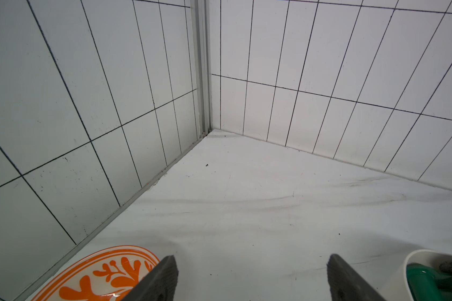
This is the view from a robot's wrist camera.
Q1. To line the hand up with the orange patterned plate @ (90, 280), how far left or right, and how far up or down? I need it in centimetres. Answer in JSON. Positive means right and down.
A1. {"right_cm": -15.0, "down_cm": 9.0}

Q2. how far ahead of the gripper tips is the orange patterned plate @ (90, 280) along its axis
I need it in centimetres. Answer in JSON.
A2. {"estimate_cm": 4.5}

